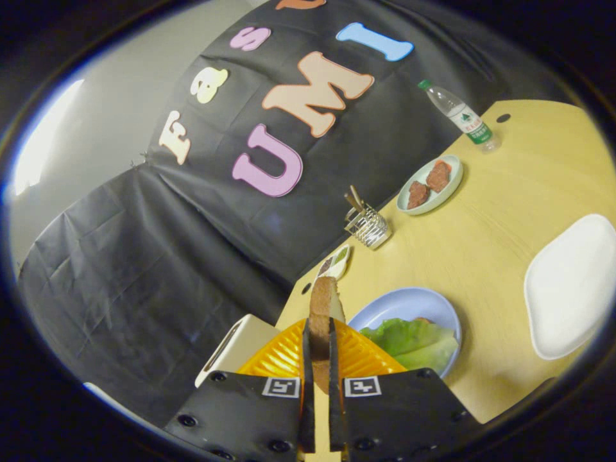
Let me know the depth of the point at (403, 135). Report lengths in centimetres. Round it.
67cm
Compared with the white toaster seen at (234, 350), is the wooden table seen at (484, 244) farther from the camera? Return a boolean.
False
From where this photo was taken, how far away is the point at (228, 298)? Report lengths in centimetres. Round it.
94cm
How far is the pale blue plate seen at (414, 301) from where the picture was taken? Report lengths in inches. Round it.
10in
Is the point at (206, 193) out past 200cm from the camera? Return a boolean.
False
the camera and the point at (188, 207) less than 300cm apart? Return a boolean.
True
